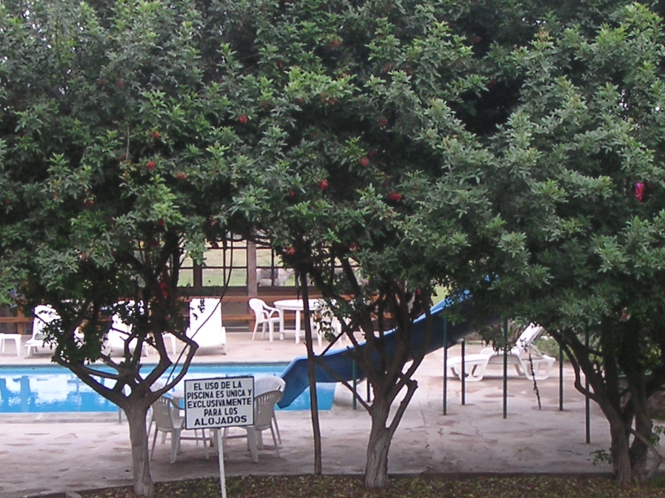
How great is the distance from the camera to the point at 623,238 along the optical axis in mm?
7559

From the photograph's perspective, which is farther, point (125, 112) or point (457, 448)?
point (457, 448)

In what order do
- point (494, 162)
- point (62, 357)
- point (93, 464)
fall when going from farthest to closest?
point (93, 464) > point (62, 357) > point (494, 162)

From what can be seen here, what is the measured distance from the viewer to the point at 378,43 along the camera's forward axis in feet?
26.6

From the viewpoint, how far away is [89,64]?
775cm

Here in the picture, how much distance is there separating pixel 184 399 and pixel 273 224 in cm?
305

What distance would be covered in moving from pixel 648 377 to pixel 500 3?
3.70 m

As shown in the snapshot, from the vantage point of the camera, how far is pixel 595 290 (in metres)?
7.54

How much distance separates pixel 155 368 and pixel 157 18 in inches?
136

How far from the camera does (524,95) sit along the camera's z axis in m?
8.08

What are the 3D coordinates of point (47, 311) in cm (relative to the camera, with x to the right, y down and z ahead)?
(-321, 71, 1285)

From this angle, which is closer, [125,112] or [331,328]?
[125,112]

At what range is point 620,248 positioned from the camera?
7504mm

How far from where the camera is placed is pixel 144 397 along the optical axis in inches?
382

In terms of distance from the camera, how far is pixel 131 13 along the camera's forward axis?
24.9 ft

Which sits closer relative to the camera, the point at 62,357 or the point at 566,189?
the point at 566,189

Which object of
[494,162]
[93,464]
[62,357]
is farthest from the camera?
[93,464]

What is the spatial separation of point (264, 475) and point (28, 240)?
3901 millimetres

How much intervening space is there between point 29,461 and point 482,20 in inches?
258

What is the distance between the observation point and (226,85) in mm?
8016

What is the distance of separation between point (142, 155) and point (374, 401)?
11.1 feet

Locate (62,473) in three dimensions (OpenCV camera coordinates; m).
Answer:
(-2.65, 2.21, 11.13)

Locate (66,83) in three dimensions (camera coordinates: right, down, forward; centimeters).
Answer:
(-183, -113, 794)
